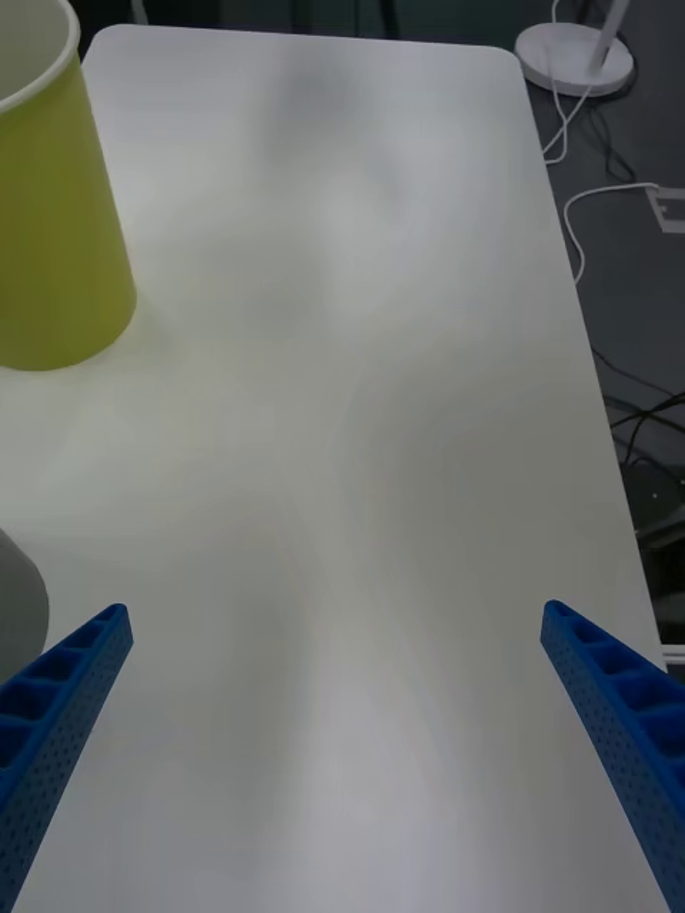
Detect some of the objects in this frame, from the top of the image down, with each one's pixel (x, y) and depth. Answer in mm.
black cable: [387, 7], 2444 mm
white round stand base: [560, 52], 2434 mm
black cable: [617, 167], 2130 mm
yellow-green paper cup: [67, 291], 451 mm

